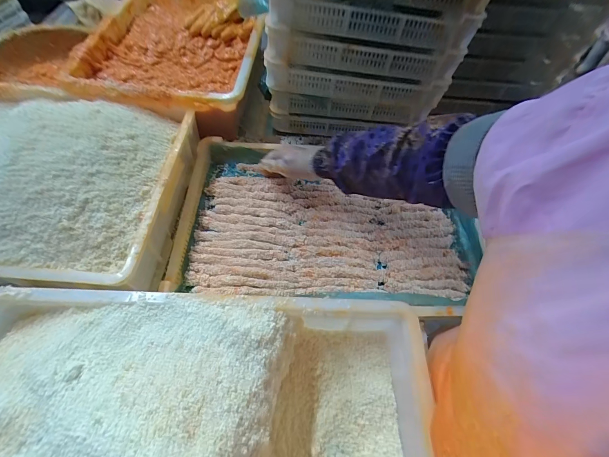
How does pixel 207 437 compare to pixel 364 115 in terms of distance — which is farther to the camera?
pixel 364 115

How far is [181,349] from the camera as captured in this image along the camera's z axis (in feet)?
1.282

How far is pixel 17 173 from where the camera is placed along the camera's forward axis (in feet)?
1.560

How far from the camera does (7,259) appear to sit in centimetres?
45.9

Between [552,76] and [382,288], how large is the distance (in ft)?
3.160

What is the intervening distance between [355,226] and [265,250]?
189mm

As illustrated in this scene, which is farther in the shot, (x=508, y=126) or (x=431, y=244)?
(x=431, y=244)

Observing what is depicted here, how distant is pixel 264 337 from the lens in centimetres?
39.9

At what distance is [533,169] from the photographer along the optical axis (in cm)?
24.9

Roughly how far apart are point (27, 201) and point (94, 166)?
4.16 inches

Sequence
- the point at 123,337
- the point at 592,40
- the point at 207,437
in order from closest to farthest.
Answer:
the point at 207,437 → the point at 123,337 → the point at 592,40

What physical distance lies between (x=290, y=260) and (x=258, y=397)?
25.8 cm

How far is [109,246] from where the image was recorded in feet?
1.603

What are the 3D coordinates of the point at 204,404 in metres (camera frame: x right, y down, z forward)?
(-0.114, 0.200, 0.350)

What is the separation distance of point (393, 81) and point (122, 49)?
2.518ft

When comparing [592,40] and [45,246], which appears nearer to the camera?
[45,246]

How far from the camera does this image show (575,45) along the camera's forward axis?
874 millimetres

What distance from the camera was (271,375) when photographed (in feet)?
1.293

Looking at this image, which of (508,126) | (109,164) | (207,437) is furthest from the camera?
(109,164)

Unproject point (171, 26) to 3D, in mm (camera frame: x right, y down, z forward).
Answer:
(-418, -637, 969)

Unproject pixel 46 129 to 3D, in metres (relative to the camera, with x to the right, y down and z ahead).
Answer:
(-0.439, -0.168, 0.526)

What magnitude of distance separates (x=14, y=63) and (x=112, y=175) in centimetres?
91.9

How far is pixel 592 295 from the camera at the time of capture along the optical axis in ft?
0.643
